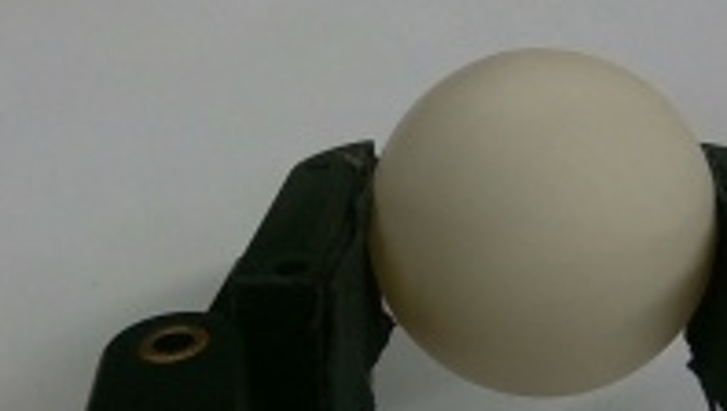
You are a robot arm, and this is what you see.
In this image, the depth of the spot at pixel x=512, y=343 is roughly 3 inches.
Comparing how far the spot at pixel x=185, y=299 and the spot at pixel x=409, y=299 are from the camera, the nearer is the spot at pixel x=409, y=299.
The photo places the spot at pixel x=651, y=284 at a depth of 3 inches.
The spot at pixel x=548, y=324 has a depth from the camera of 3 inches.
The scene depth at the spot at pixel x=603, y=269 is 3 inches.
